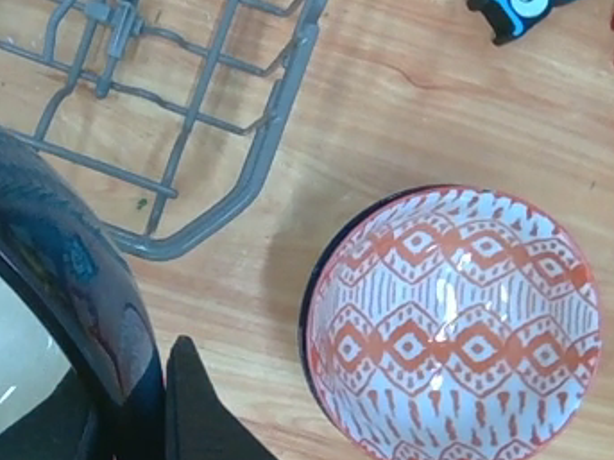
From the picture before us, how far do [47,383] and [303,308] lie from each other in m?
0.173

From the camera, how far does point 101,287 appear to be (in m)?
0.103

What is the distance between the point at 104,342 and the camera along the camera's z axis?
0.323 feet

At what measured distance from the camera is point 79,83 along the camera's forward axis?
1.158 feet

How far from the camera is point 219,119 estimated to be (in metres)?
0.367

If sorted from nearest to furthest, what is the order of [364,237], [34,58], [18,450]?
1. [18,450]
2. [364,237]
3. [34,58]

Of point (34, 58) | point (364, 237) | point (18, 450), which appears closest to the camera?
point (18, 450)

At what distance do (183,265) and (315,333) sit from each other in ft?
0.286

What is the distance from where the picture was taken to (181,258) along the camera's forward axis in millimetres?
366

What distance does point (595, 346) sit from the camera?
0.326 metres

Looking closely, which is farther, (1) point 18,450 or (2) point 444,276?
(2) point 444,276

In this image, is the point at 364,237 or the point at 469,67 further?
the point at 469,67

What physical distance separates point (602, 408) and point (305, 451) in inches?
5.87

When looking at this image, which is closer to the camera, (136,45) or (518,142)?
(136,45)

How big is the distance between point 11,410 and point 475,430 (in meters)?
0.239

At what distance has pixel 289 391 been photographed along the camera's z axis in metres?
0.379

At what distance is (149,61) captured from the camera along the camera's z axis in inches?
14.10

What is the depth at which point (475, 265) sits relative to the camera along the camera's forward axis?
14.15 inches

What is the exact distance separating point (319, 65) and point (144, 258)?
124 millimetres

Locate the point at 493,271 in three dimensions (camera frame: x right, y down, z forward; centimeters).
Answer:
(8.0, 1.8, 35.8)

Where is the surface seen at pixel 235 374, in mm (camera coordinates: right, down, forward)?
(-36, 71, 374)

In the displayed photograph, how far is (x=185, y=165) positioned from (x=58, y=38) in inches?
3.32

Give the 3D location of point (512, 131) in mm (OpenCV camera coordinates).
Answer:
(96, -47, 393)
